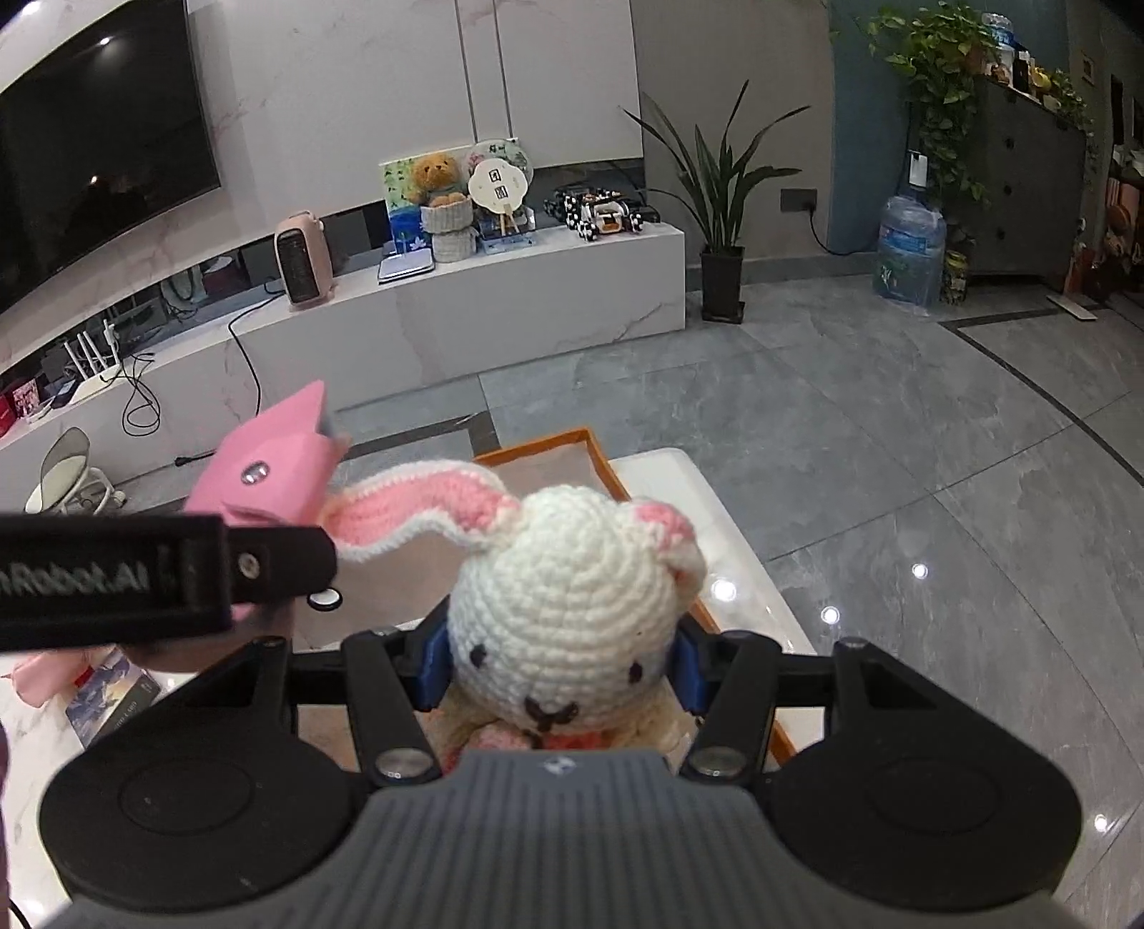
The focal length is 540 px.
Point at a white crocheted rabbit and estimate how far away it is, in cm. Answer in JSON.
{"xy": [573, 588], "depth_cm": 9.9}
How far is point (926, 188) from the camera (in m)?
1.371
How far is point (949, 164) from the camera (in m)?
1.341
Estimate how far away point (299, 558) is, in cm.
12.2
